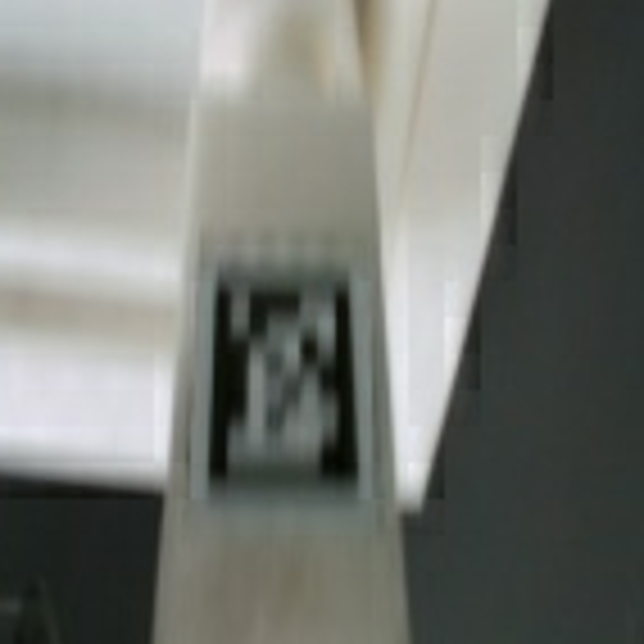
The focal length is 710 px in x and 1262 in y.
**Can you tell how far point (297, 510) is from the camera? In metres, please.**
0.095 m

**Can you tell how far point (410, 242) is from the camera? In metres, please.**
0.153 m

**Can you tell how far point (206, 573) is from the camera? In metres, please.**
0.091 m

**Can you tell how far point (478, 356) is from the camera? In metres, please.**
0.208 m

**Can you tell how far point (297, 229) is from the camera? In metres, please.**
0.113 m

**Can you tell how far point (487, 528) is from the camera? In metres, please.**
0.238 m

